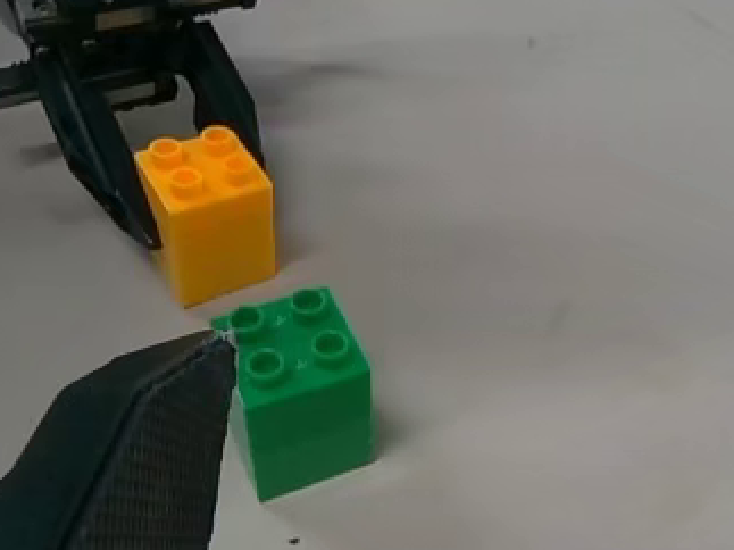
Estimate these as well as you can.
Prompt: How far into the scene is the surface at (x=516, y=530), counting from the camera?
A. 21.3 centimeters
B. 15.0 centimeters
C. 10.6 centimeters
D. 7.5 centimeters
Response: A

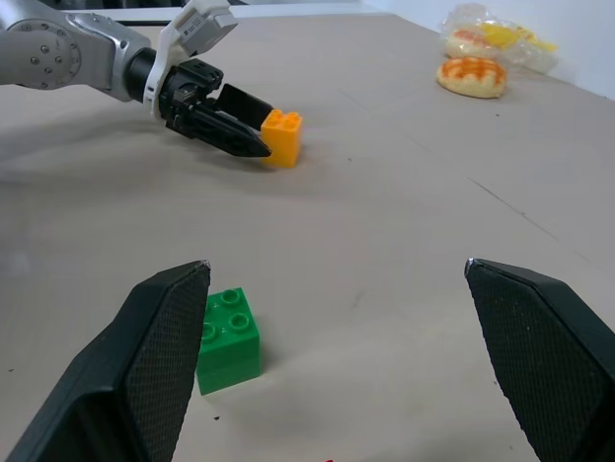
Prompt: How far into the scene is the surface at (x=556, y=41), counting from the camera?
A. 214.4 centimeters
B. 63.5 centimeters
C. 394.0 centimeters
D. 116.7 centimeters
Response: B

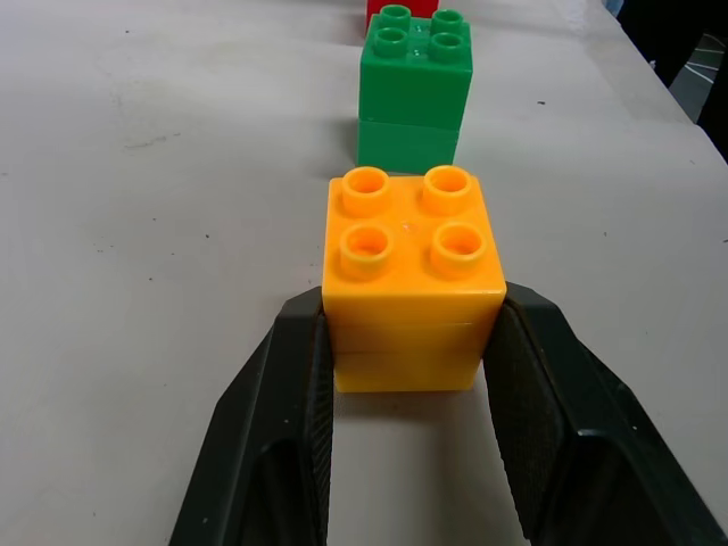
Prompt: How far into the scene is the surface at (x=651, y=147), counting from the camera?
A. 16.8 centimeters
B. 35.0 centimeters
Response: A

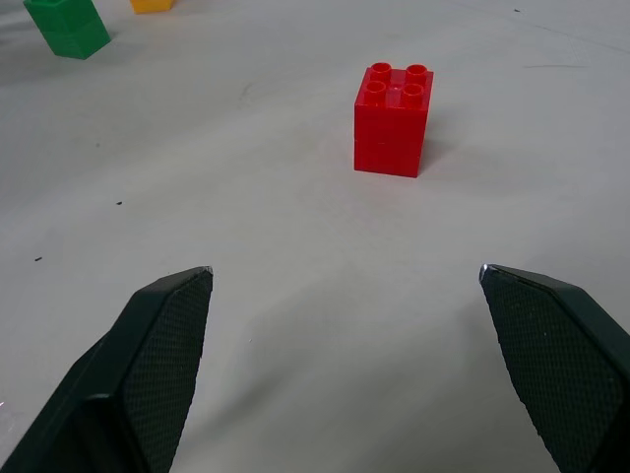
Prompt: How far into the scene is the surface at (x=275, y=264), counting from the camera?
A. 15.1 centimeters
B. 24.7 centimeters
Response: A

